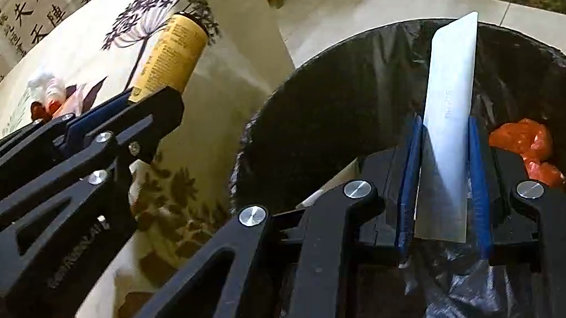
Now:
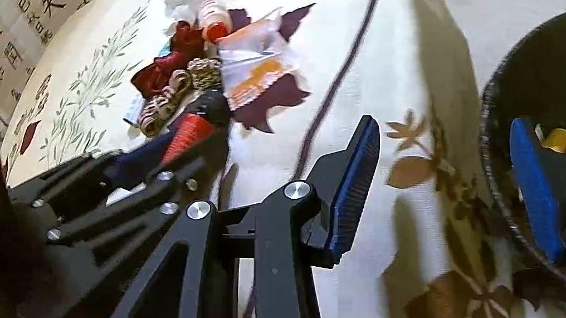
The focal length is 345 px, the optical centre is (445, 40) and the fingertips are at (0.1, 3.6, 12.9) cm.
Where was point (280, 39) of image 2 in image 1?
[79, 113]
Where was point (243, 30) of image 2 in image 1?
[62, 106]
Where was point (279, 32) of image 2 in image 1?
[82, 106]
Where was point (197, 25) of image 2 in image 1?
[44, 103]
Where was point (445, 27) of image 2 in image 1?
[214, 82]
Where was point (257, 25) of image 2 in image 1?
[70, 101]
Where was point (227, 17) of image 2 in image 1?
[62, 95]
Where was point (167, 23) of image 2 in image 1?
[31, 103]
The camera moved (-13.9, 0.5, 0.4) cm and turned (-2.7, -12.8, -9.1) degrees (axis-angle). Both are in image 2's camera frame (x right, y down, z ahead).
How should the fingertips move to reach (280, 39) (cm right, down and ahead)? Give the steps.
Same point in image 1: (79, 113)
Lens distortion: too large to triangulate
Depth by eye ≈ 19.3 cm
Right of the camera ≈ -10.1 cm
Down from the camera ≈ 0.0 cm
Offset = (right, down, depth) - fingertips = (-10.1, 0.0, 19.3) - (0.1, 3.6, 12.9) = (-10.2, -3.6, 6.4) cm
Would closing now pinch that exact spot? no
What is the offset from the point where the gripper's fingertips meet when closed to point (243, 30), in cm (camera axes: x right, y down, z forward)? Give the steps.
Same point in image 1: (62, 106)
Lens distortion: too large to triangulate
Depth by eye ≈ 19.4 cm
Right of the camera ≈ -13.0 cm
Down from the camera ≈ -0.6 cm
Offset = (right, down, depth) - fingertips = (-13.0, -0.6, 19.4) - (0.1, 3.6, 12.9) = (-13.1, -4.2, 6.5) cm
Would closing now pinch that exact spot? no
